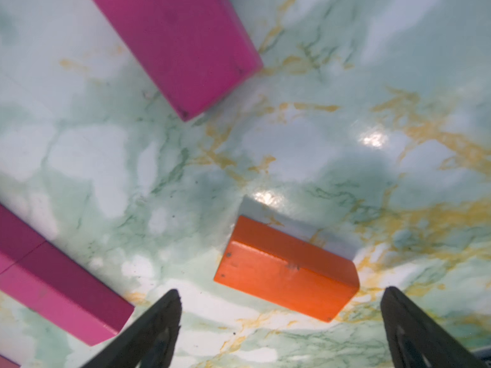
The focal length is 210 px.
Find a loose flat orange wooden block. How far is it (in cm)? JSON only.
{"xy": [289, 267], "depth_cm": 9.0}
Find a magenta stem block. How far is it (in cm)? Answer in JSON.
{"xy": [184, 47], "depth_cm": 5.7}
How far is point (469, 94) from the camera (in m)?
0.072
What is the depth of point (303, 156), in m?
0.084
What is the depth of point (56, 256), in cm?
11.0
